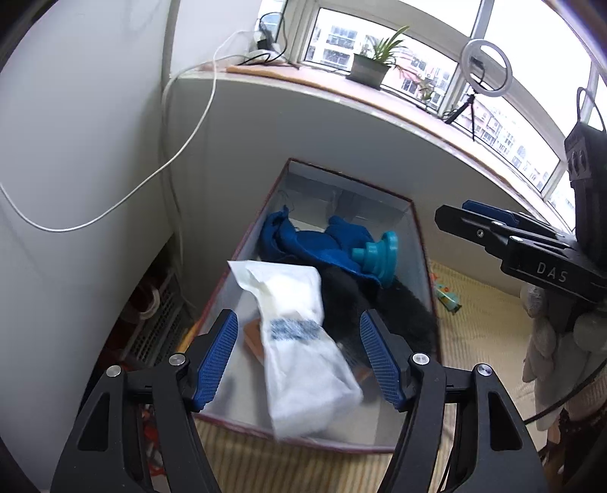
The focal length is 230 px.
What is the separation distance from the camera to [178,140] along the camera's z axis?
305mm

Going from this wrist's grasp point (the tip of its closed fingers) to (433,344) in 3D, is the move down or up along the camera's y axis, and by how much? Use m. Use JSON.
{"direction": "down", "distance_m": 0.042}

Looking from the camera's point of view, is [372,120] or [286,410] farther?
[372,120]

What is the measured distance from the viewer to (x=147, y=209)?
0.334 metres

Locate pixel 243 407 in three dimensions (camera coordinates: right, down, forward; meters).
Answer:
(-0.053, 0.150, 0.184)

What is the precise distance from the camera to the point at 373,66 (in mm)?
614

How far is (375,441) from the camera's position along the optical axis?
17.6 cm

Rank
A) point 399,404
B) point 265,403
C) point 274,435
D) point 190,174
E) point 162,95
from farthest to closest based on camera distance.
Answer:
1. point 190,174
2. point 162,95
3. point 265,403
4. point 274,435
5. point 399,404

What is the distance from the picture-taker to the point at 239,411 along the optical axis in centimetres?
18.1

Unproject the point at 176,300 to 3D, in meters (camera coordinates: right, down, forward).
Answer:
(-0.336, 0.133, 0.568)

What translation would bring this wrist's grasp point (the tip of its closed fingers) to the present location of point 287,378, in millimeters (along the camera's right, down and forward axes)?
(-7, 38, -10)

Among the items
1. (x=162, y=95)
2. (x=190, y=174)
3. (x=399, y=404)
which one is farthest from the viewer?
(x=190, y=174)

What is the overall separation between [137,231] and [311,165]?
0.299m

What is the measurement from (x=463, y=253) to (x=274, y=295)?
376 millimetres

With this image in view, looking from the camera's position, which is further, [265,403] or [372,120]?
[372,120]

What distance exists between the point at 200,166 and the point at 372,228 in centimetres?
29.5

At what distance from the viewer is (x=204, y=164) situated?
33.2 centimetres

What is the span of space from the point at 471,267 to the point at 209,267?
0.571 m

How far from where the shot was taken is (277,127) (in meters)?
0.276

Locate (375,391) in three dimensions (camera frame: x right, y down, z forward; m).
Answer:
(0.085, 0.157, 0.219)

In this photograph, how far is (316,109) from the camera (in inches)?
9.79

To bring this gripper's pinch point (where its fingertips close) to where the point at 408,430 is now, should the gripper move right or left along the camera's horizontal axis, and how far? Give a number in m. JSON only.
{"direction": "right", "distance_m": 0.029}

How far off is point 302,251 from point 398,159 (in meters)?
0.182

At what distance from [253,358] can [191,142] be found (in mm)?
316

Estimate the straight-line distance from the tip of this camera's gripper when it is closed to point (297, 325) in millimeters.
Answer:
20

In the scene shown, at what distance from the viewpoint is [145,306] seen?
0.433 meters

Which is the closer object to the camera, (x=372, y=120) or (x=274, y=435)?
(x=274, y=435)
